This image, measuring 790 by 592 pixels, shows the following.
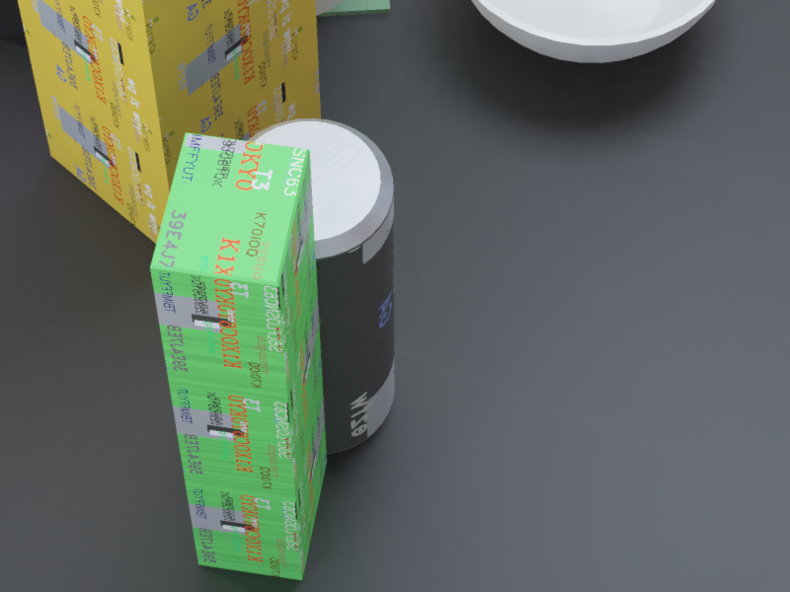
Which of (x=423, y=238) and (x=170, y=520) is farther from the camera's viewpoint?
(x=423, y=238)

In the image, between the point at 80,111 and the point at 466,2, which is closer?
the point at 80,111

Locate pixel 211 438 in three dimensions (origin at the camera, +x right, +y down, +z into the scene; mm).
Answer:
(-56, 44, 745)

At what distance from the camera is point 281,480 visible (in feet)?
2.498

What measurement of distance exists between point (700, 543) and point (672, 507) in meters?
0.016

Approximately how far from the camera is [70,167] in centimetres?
90.8

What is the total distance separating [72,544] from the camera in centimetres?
83.1

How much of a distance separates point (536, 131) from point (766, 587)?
0.204 meters

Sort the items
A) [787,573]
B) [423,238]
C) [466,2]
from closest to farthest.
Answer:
[787,573], [423,238], [466,2]

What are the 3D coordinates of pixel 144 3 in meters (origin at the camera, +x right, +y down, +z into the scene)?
(-0.079, -0.092, 0.762)

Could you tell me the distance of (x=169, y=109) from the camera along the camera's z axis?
815mm

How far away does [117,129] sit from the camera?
848 mm

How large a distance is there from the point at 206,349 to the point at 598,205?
9.77 inches

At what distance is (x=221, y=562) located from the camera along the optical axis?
2.694 ft

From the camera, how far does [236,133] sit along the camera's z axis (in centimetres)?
86.2

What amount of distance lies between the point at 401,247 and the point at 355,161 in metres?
0.146

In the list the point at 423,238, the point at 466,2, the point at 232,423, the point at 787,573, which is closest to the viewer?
the point at 232,423

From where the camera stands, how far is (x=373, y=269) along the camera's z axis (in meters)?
0.760

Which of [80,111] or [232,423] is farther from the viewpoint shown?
[80,111]

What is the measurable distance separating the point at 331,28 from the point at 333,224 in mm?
226

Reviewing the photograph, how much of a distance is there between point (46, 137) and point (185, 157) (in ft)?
0.816

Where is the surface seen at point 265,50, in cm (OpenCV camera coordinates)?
(-4.5, -8.5, 84.1)

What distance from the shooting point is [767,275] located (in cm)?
88.8
